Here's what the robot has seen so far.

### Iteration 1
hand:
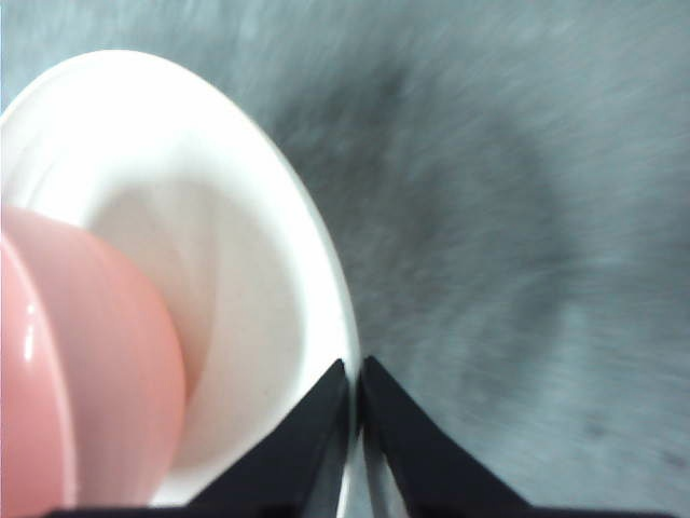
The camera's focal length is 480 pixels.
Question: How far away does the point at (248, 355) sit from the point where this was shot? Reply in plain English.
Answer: Roughly 15.2 centimetres from the viewpoint.


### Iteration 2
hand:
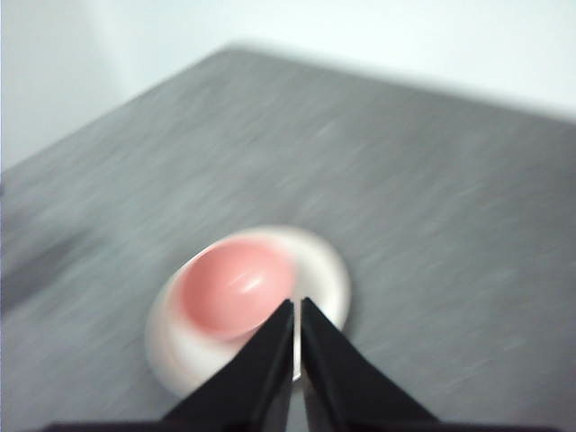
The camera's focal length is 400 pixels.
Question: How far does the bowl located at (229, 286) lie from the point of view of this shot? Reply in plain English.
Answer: It's roughly 45.8 centimetres from the lens.

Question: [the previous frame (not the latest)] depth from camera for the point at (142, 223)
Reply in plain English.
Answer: The depth is 17.3 centimetres.


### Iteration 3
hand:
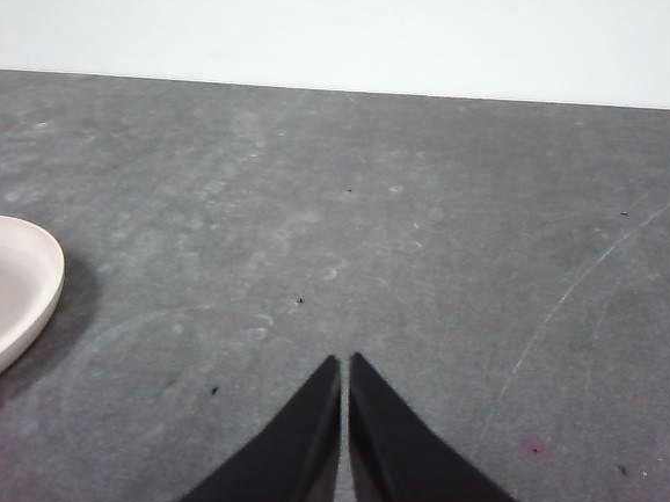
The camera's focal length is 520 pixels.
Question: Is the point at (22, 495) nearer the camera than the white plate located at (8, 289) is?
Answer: Yes.

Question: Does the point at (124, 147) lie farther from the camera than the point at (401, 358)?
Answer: Yes.

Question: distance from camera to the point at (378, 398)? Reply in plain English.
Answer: About 9.8 centimetres from the camera.

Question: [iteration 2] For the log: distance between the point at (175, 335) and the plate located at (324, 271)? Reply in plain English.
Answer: Somewhere around 17.4 centimetres.

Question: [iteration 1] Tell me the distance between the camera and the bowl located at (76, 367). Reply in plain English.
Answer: Around 11.5 centimetres.

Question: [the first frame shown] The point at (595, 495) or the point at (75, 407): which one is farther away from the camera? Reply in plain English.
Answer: It would be the point at (595, 495).

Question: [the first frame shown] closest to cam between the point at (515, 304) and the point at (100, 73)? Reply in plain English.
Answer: Going with the point at (100, 73).

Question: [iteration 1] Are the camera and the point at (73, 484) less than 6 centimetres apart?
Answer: No.

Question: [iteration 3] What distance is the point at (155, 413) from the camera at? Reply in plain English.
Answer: 26.0 centimetres or so.

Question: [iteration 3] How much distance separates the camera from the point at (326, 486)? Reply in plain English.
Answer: That's 9.8 centimetres.

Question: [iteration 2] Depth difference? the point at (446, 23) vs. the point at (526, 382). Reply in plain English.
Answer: My estimate is 30.4 centimetres.

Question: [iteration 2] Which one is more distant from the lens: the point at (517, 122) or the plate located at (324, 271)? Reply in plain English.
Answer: I'd go with the point at (517, 122).

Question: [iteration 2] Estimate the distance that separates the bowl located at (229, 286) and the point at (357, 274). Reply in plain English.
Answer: Roughly 14.7 centimetres in a straight line.

